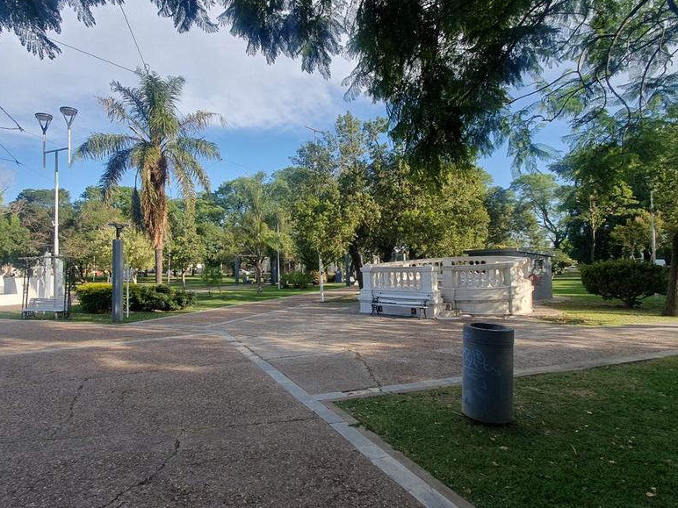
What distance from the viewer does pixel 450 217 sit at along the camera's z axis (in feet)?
66.9

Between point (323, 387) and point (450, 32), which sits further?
point (323, 387)

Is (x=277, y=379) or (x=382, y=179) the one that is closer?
(x=277, y=379)

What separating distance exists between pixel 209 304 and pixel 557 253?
37.8m

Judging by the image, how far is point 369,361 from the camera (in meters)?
7.61

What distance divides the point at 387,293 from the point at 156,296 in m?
8.89

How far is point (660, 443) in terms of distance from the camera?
4250 mm

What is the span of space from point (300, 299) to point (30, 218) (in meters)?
44.4

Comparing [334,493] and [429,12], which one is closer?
[334,493]

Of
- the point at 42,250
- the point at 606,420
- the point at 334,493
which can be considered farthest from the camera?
the point at 42,250

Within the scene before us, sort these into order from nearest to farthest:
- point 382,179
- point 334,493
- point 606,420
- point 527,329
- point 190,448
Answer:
point 334,493
point 190,448
point 606,420
point 527,329
point 382,179

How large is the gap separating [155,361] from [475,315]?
31.1 ft

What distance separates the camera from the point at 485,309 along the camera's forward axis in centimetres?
1384

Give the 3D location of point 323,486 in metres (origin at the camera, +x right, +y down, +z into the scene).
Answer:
(-0.12, 1.66, 3.27)

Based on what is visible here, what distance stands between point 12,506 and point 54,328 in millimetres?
10842

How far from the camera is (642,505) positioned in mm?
3163

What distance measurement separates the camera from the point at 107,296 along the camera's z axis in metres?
16.5

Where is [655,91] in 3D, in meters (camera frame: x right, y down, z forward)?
(3.35, -1.74, 5.09)

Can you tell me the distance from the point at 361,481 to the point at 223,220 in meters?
62.4

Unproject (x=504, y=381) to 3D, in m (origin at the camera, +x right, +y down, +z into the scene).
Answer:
(1.56, 1.21, 4.49)

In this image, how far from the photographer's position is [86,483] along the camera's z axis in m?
3.21

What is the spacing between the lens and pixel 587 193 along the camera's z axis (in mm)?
6344

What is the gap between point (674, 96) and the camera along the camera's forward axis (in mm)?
5081
